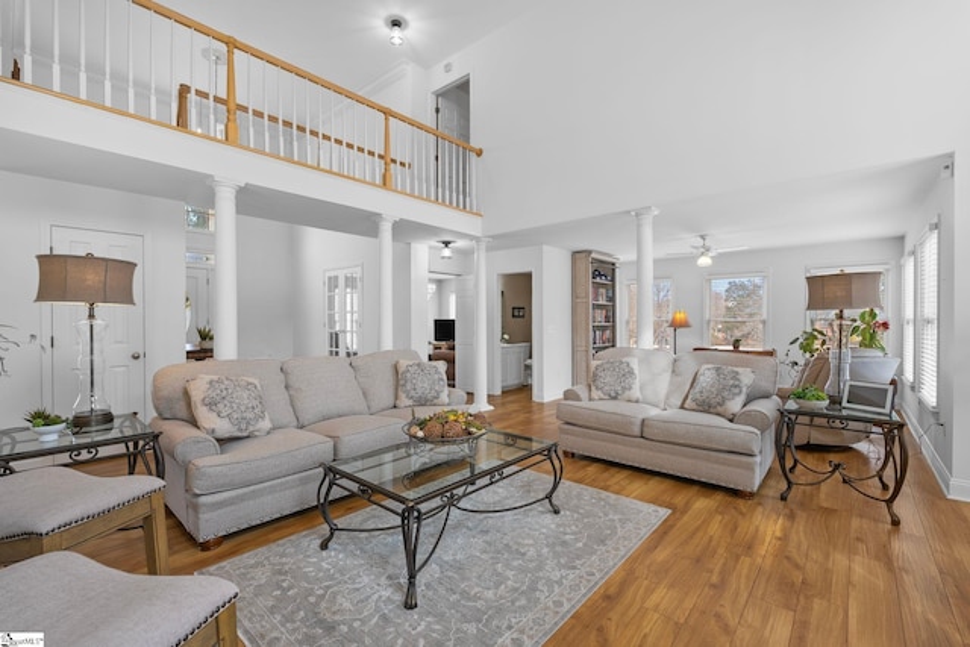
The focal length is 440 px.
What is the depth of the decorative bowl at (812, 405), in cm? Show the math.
Opposite edges: (790, 400), (829, 402)
Actual size ≈ 26.6 cm
Size in the image = √((829 - 790)² + (402 - 400)²) = 39 px
Distance from the camera = focal length × actual size / size in the image = 440 × 26.6 / 39 = 300.1 cm
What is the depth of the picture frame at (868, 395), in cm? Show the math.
Opposite edges: (843, 395), (894, 400)
Actual size ≈ 35.2 cm
Size in the image = √((894 - 843)² + (400 - 395)²) = 51 px
Distance from the camera = focal length × actual size / size in the image = 440 × 35.2 / 51 = 303.7 cm
